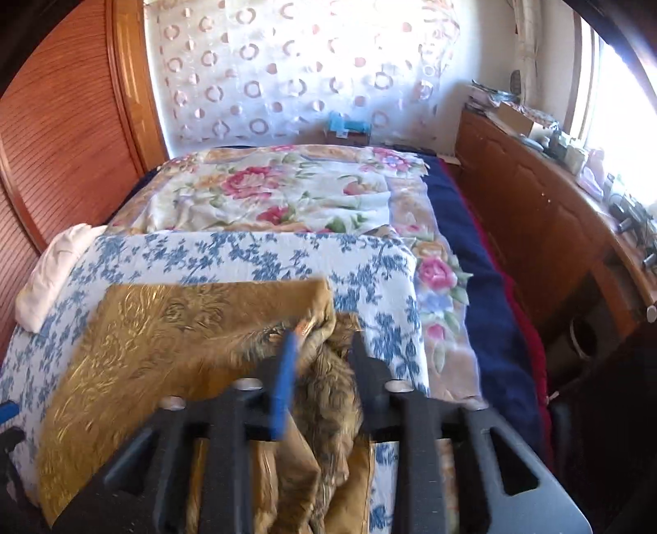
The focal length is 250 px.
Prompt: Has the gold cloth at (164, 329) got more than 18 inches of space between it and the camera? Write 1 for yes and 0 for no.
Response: 0

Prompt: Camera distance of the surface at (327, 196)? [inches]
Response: 34.9 inches

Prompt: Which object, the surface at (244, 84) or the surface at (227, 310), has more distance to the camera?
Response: The surface at (244, 84)

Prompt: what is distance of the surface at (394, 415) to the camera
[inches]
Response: 2.6 inches

